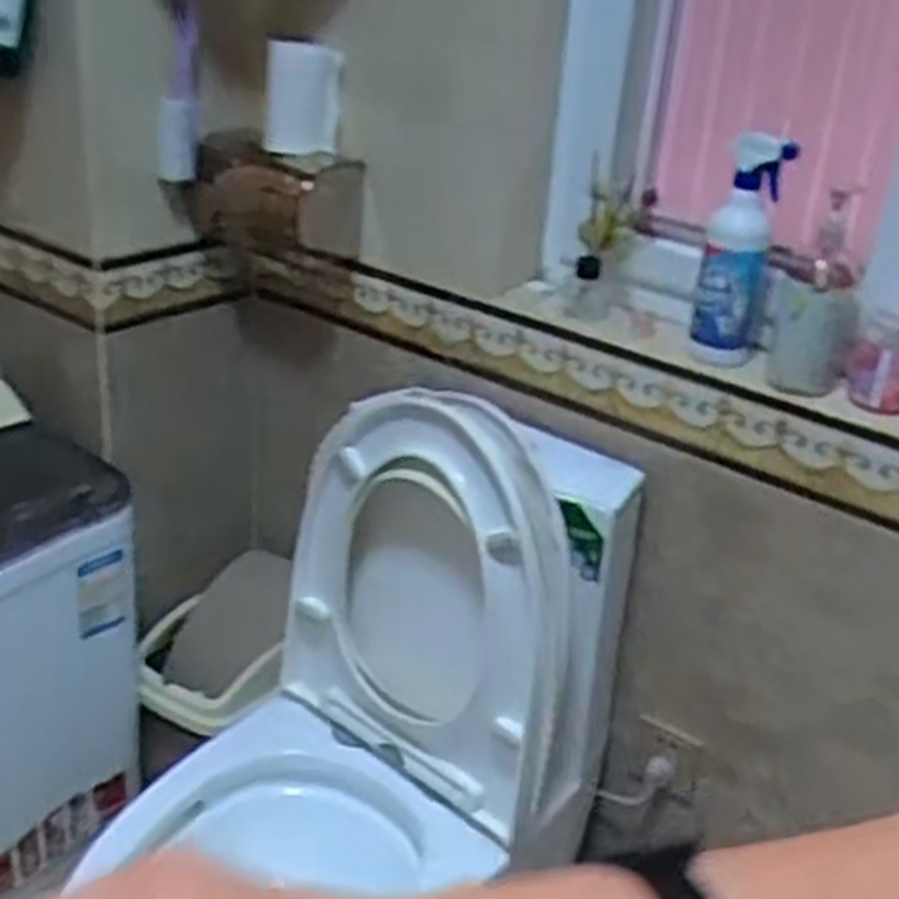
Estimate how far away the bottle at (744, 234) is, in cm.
119.7
